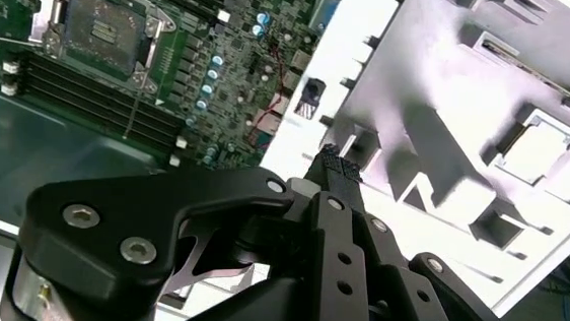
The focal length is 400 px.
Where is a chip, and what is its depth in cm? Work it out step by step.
Pixel: (105, 31)
Edge pixels: (66, 17), (139, 46)
Size in the image = sqrt((139 - 66)**2 + (46 - 17)**2) = 79 px
True size ~ 5.9 cm
Distance = focal length * true size / size in the image = 400 * 5.9 / 79 = 29.9 cm
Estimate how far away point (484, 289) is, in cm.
47.8
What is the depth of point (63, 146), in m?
0.335
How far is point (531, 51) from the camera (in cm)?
32.9
